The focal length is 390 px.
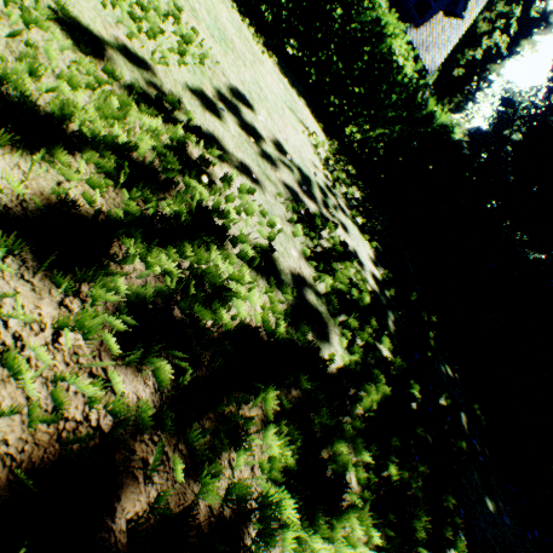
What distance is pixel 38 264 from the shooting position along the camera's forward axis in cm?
133

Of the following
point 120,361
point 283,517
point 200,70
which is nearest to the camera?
point 120,361

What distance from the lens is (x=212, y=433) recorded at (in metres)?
1.65

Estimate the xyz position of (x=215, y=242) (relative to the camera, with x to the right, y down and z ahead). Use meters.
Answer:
(-0.36, -0.20, 2.23)

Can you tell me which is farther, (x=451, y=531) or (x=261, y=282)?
(x=451, y=531)

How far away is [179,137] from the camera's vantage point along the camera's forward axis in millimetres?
2583

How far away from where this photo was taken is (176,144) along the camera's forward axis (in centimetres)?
260

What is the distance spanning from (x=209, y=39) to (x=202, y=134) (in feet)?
7.91

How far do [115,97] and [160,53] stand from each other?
52.4 inches

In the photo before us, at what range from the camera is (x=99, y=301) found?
1424mm

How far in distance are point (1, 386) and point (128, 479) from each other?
0.51 metres

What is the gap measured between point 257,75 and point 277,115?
77cm

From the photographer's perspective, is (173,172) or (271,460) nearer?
(271,460)

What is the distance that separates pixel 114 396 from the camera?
1364 mm

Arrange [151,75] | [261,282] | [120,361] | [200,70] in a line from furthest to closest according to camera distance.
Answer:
1. [200,70]
2. [151,75]
3. [261,282]
4. [120,361]

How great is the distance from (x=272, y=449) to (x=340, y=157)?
7.09m

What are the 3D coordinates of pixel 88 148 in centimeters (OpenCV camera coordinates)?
(-92, -63, 176)

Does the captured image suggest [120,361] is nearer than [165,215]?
Yes

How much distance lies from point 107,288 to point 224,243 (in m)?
1.03

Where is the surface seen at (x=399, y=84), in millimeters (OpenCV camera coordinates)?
(2918, -4617, 9320)

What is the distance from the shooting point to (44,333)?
1.25m

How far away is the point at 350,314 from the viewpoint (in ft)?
12.1

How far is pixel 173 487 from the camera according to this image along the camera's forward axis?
1.42 meters
